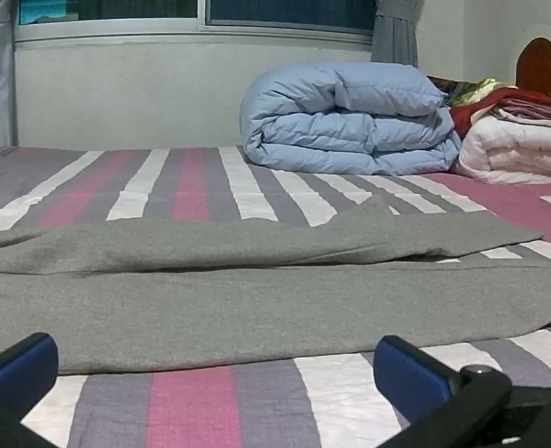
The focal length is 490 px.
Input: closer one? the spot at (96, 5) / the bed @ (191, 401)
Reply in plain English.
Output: The bed @ (191, 401), I think.
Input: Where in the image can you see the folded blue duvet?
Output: (348, 120)
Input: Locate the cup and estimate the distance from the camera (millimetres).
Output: I can't see the cup here.
